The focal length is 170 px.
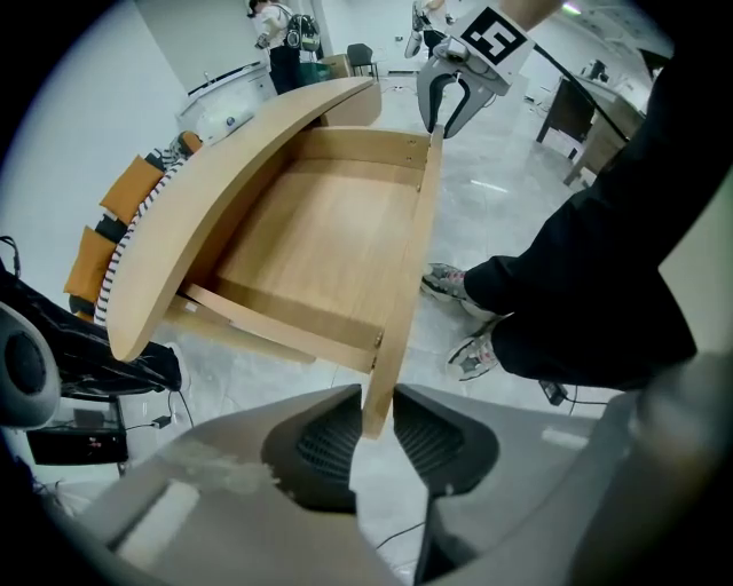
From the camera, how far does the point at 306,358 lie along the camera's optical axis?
1.525 ft

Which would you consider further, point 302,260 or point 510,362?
point 510,362

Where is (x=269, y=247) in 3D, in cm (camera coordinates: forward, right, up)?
(21.5, -14.1, 7.0)

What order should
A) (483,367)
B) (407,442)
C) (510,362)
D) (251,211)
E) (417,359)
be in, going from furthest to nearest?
(417,359)
(483,367)
(510,362)
(251,211)
(407,442)

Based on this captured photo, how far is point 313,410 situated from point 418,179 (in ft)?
1.040

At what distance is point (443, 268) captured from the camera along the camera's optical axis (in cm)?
49.5

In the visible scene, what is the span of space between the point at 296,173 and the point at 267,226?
0.417 ft

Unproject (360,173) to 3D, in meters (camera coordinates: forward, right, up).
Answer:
(0.257, -0.019, 0.212)

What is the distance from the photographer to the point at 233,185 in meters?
0.138

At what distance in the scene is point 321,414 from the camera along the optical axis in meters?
0.067

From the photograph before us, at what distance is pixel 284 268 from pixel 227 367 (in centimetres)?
60.0

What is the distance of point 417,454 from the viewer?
78mm

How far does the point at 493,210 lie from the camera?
62.6 centimetres

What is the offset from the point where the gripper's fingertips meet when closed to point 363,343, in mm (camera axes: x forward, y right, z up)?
(63, -16, 6)

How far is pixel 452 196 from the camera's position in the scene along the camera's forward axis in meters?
0.666

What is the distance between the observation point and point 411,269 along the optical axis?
0.122 meters

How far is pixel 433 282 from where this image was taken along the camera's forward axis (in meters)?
0.492

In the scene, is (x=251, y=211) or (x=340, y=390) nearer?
(x=340, y=390)

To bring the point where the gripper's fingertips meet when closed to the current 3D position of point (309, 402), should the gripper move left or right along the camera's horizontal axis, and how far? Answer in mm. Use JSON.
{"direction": "left", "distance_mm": 40}

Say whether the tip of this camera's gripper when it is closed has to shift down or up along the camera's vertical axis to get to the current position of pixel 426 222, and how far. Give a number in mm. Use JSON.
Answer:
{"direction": "up", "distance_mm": 114}

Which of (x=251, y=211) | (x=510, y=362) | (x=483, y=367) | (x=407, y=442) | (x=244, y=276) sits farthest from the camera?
(x=483, y=367)

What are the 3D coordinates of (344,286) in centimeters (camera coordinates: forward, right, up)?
(19.9, -3.1, 1.3)

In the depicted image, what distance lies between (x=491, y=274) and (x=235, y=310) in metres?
0.474

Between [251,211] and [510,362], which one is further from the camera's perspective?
[510,362]

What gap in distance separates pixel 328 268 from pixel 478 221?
693 mm

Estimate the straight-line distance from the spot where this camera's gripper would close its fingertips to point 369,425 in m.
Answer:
0.036

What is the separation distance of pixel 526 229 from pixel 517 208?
126 mm
